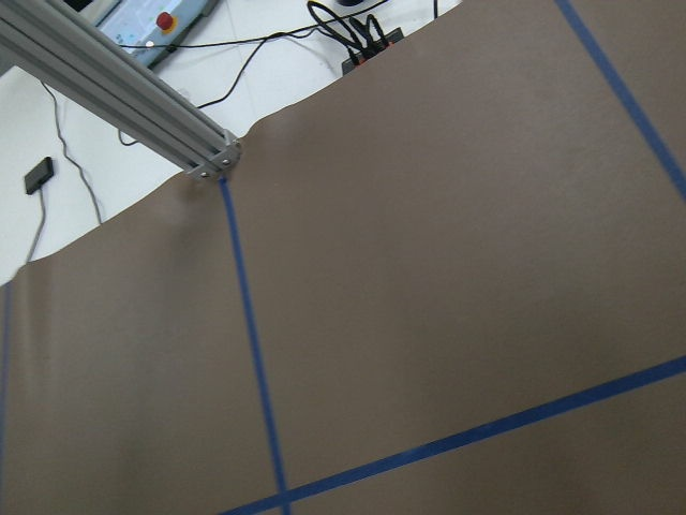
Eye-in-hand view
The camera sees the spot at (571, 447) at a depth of 359 mm.
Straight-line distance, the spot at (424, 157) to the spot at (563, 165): 125 mm.
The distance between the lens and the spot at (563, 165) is 421 mm.
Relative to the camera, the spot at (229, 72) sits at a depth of 818 mm.
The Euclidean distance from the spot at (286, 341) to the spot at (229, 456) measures 123 mm.
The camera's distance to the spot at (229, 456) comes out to 481 mm.
